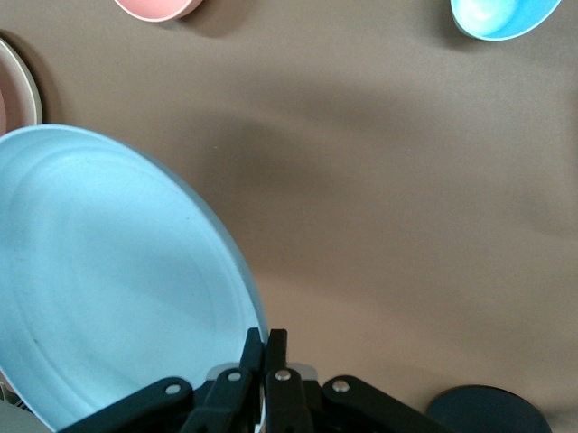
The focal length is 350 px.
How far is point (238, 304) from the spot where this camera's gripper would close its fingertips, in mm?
24

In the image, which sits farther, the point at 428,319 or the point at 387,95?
the point at 428,319

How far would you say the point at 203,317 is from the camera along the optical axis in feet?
0.606

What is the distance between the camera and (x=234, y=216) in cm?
48.8

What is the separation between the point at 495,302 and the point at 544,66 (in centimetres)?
26.4

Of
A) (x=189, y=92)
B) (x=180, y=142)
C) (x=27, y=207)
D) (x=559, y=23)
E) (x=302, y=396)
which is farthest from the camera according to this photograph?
(x=180, y=142)

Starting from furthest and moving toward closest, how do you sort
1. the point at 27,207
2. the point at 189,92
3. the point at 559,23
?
1. the point at 189,92
2. the point at 559,23
3. the point at 27,207

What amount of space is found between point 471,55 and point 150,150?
412 millimetres

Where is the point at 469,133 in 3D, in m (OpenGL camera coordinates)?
(0.188, 0.089, -0.367)

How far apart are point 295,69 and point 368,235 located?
21.7 cm

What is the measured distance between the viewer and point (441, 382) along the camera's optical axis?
483 mm

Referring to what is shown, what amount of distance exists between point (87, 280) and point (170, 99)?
0.319 m

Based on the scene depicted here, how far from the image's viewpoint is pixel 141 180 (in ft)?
0.547

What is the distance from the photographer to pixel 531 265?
39.4 cm

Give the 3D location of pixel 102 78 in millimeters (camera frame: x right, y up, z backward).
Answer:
(-260, 192, -476)

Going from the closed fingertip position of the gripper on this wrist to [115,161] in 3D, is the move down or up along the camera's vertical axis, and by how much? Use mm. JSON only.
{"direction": "up", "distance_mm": 87}

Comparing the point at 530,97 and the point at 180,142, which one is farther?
the point at 180,142

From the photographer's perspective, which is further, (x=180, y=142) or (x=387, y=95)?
(x=180, y=142)

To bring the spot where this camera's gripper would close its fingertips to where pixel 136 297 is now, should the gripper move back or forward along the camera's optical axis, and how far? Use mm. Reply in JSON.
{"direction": "forward", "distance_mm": 34}

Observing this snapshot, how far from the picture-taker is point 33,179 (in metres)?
0.180

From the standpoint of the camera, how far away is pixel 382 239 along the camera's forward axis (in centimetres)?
43.6

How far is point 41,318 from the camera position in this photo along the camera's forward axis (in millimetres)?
215

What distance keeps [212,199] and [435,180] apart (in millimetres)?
290

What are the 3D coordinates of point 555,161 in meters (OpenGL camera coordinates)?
(0.269, 0.058, -0.352)

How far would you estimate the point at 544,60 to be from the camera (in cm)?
32.7

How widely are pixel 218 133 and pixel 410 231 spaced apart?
0.891 feet

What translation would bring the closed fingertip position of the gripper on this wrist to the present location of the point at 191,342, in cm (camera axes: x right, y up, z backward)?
(-4.4, -1.0, -3.0)
